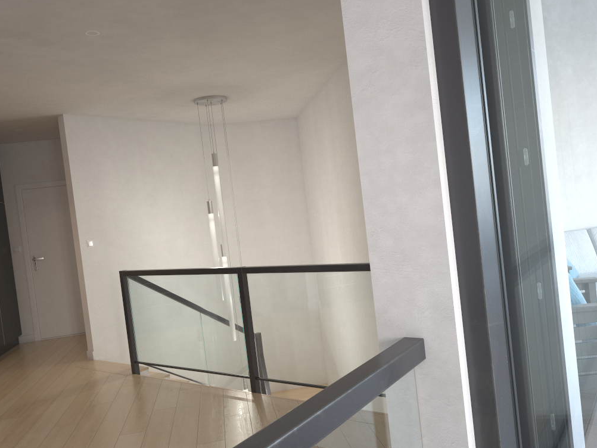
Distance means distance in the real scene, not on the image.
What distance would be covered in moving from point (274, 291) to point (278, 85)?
2.49m

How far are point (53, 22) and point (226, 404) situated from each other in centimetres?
286

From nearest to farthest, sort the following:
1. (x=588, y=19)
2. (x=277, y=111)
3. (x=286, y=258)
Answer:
(x=588, y=19)
(x=277, y=111)
(x=286, y=258)

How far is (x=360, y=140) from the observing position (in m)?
1.28

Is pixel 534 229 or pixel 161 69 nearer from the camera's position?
pixel 534 229

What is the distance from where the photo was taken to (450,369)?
1.20 m

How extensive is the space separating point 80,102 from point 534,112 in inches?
197

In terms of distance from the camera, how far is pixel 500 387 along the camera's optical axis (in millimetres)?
1219

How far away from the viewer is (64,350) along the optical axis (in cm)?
643

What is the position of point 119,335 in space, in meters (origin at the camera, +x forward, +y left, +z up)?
(6.08, 2.06, -1.28)

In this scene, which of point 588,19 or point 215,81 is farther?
point 215,81

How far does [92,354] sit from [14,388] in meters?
0.88

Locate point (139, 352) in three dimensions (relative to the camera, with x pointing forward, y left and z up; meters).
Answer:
(5.04, 1.51, -1.22)

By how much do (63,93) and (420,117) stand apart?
452cm

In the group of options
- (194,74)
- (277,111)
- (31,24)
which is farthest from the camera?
(277,111)

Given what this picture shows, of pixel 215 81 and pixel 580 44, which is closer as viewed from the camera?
pixel 580 44

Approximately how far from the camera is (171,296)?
4688mm

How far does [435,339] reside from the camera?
1.21 m

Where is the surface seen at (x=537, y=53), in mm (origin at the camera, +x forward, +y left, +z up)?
(1185, -536, 384)

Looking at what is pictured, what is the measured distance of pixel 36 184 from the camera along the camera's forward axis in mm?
7170

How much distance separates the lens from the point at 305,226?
7.77 metres

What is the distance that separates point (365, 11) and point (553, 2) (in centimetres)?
41

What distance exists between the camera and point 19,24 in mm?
3150
